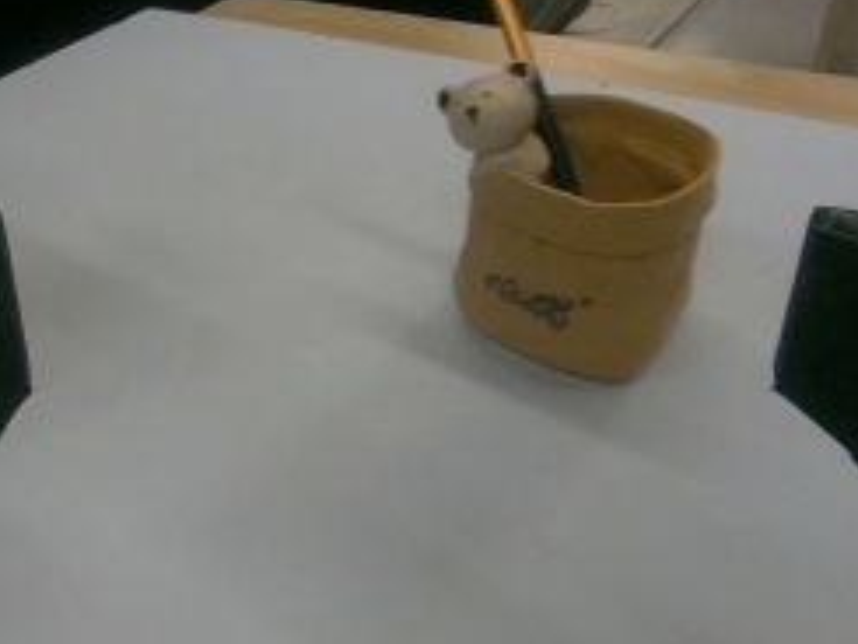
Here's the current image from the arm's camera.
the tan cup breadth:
0.072 m
